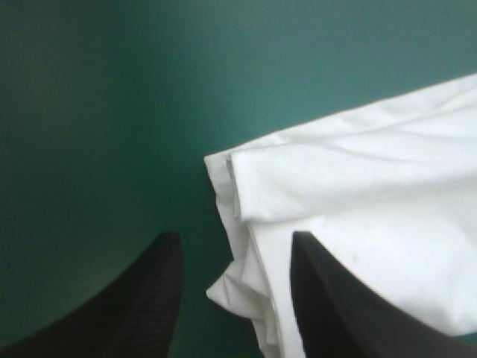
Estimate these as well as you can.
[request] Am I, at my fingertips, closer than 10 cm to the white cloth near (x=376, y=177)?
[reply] no
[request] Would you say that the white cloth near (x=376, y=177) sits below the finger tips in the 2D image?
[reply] no
